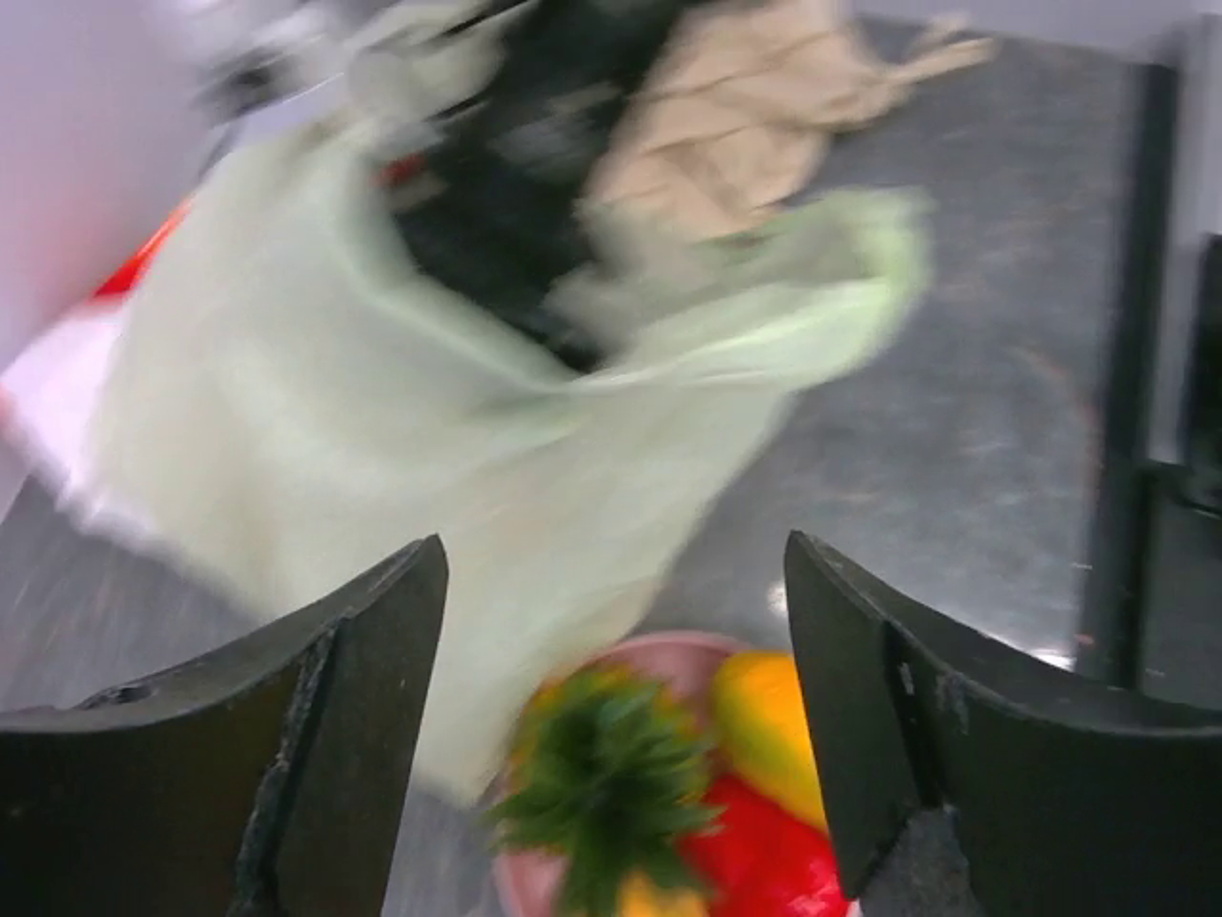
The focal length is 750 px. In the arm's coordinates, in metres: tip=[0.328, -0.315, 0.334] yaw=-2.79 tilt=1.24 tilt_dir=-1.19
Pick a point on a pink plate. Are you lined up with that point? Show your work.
Pink plate: pixel (684, 658)
Where the gripper would land if lowered straight down: (676, 676)
Gap right in the picture: about 0.004 m
Gap up in the picture: about 0.009 m
Picture right, in the arm's axes = (cos(yaw), sin(yaw)) = (cos(-2.79), sin(-2.79)) = (-0.939, -0.344)
Picture up, in the arm's axes = (-sin(yaw), cos(yaw)) = (0.344, -0.939)
Move = gap right * picture right + gap up * picture up = 0.004 * (-0.939, -0.344) + 0.009 * (0.344, -0.939) = (-0.001, -0.010) m
Target = tip + move = (0.328, -0.315) + (-0.001, -0.010) = (0.327, -0.325) m
Length of the move = sqrt((-0.001)^2 + (-0.010)^2) = 0.010 m
Lined up (within 0.02 m)? 0.010 < 0.02, so yes
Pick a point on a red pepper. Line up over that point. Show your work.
Red pepper: pixel (770, 864)
Where the gripper would land if lowered straight down: (676, 676)
Gap right in the picture: about 0.044 m
Gap up in the picture: about -0.093 m
Picture right, in the arm's axes = (cos(yaw), sin(yaw)) = (cos(-2.79), sin(-2.79)) = (-0.939, -0.344)
Picture up, in the arm's axes = (-sin(yaw), cos(yaw)) = (0.344, -0.939)
Move = gap right * picture right + gap up * picture up = 0.044 * (-0.939, -0.344) + (-0.093) * (0.344, -0.939) = (-0.073, 0.072) m
Target = tip + move = (0.328, -0.315) + (-0.073, 0.072) = (0.255, -0.243) m
Length of the move = sqrt((-0.073)^2 + 0.072^2) = 0.103 m
Already lined up (within 0.02 m)? 0.103 >= 0.02, so no
